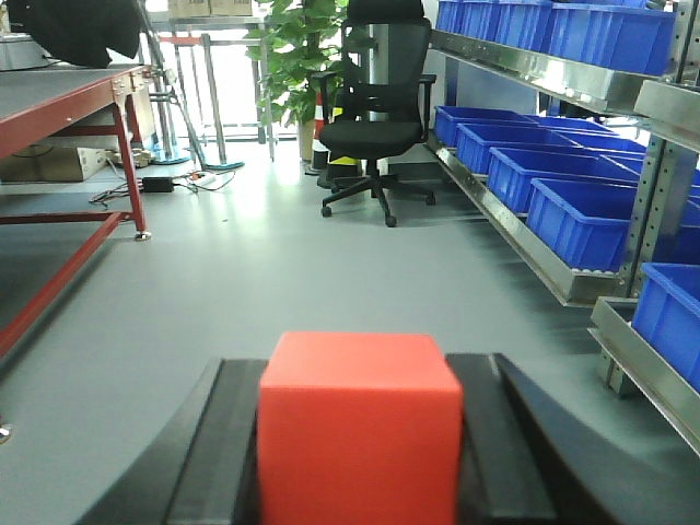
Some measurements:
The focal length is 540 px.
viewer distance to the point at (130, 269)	2.35 m
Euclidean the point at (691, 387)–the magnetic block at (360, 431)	1.22 m
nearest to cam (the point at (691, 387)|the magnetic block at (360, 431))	the magnetic block at (360, 431)
